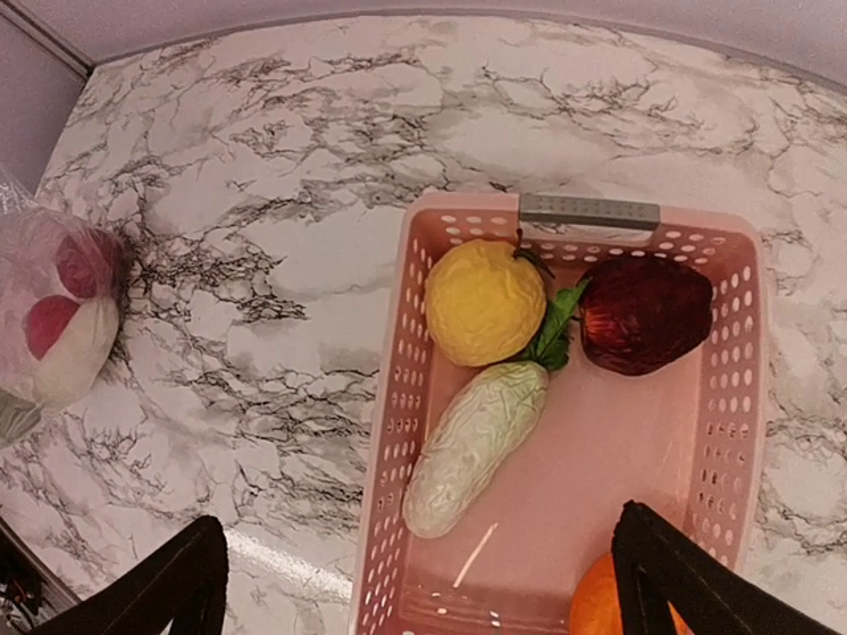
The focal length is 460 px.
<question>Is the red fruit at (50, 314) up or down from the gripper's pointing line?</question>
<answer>down</answer>
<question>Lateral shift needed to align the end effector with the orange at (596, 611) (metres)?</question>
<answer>right by 0.104</answer>
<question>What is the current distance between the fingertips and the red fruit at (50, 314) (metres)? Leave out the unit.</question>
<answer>0.395</answer>
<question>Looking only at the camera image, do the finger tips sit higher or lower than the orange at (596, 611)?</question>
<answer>Higher.</answer>
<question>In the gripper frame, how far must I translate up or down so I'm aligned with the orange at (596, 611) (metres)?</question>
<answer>down by 0.157</answer>
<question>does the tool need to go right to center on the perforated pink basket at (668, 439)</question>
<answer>Yes.</answer>
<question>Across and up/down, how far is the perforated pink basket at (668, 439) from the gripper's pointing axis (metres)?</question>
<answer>right by 0.172, down by 0.105</answer>
